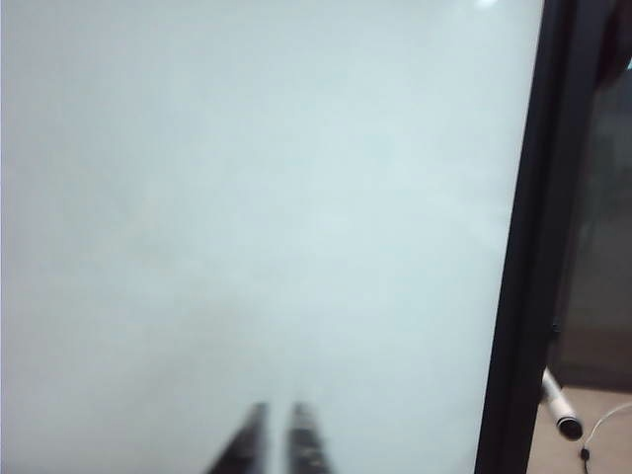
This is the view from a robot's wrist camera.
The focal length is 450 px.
<question>What's the along-axis gap between the gripper tips and the large whiteboard at (258, 193)?
[A] 256 mm
[B] 381 mm
[C] 566 mm
[D] 843 mm</question>
<answer>A</answer>
<question>The large whiteboard at (258, 193) - right of the hand or not?
[A] Yes
[B] No</question>
<answer>B</answer>
